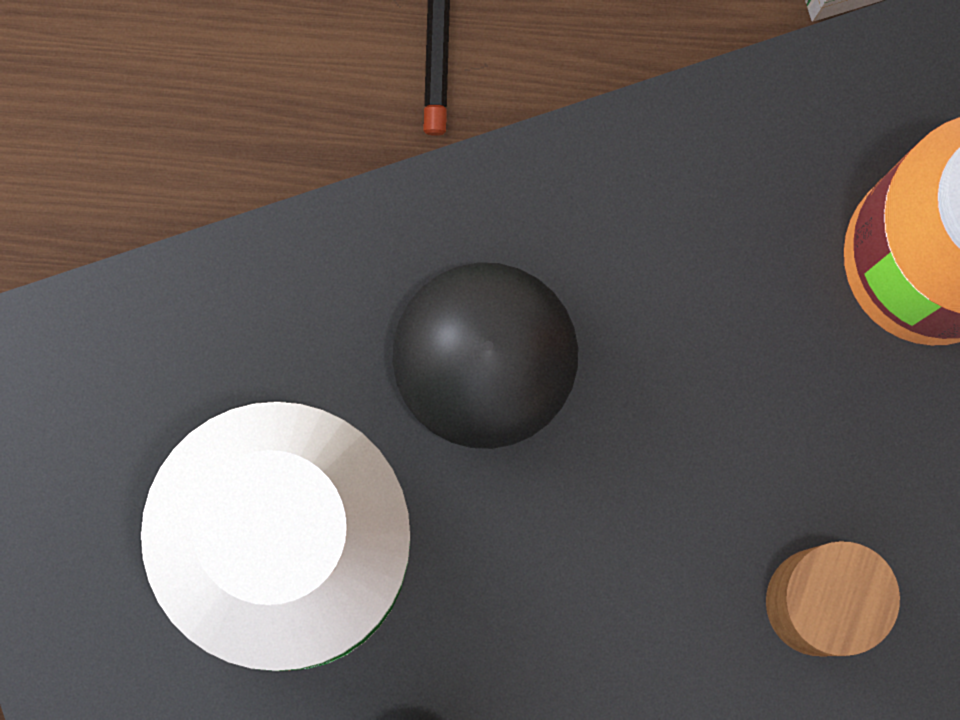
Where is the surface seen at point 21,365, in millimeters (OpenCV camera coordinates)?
(-108, 1, 704)

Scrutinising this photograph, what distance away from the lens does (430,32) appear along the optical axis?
1.068 metres

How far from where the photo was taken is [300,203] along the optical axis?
0.710 metres

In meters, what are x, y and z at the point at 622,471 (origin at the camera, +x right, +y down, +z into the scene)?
(0.034, 0.026, 0.705)

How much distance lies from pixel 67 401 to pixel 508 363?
11.1 centimetres

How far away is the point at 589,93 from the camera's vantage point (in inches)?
42.28

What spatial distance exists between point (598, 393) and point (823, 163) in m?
0.078

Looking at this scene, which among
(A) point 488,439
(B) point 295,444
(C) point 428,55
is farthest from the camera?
(C) point 428,55

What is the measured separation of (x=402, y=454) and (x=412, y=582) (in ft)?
0.099

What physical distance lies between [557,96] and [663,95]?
14.18 inches

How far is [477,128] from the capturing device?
1.071 meters

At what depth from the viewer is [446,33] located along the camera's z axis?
1.069 meters

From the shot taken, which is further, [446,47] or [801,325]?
[446,47]

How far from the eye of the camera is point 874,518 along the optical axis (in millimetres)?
706

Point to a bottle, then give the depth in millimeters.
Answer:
(276,537), 581 millimeters

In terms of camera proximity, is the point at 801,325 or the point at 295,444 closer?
the point at 295,444

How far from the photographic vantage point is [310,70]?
1072mm

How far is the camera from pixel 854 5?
1072 millimetres
